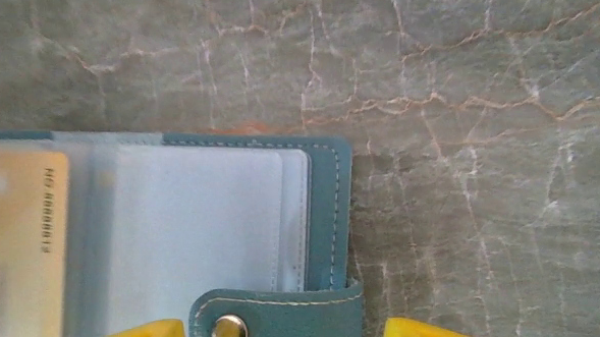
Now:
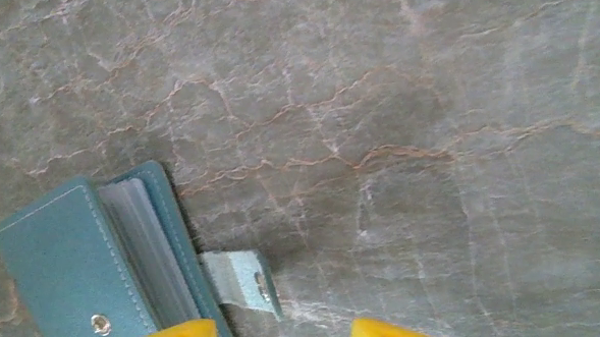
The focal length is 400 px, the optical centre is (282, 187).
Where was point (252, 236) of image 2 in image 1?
[396, 190]
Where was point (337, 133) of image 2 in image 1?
[542, 73]
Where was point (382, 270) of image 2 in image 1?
[570, 256]
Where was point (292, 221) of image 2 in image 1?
[458, 177]
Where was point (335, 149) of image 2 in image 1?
[535, 92]
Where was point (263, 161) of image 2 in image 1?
[433, 95]
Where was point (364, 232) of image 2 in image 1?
[553, 203]
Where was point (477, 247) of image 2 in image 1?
out of view
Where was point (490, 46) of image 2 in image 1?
out of view
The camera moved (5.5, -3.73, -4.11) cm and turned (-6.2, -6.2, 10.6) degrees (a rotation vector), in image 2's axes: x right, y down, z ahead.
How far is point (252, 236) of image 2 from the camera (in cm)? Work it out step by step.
In image 1: (396, 190)
Lens distortion: small
With the camera's turn undone = (396, 190) rotated by (6.2, 6.2, -10.6) degrees = (440, 120)
Parallax in x = 440 - 252 = 188 px
Pixels from centre = 440 - 282 = 158 px
Depth = (focal length × move right - pixels from centre × move ahead) / parallax = (400 × 5.5 - 158 × (-4.11)) / 188 = (2200 - (-649.38)) / 188 = 2849.38 / 188 = 15.2 cm
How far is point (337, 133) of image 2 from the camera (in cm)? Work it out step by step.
In image 1: (542, 73)
Lens distortion: small
With the camera's turn undone = (542, 73) rotated by (6.2, 6.2, -10.6) degrees = (589, -44)
Parallax in x = 589 - 337 = 252 px
Pixels from centre = 589 - 282 = 307 px
Depth = (focal length × move right - pixels from centre × move ahead) / parallax = (400 × 5.5 - 307 × (-4.11)) / 252 = (2200 - (-1261.77)) / 252 = 3461.77 / 252 = 13.7 cm
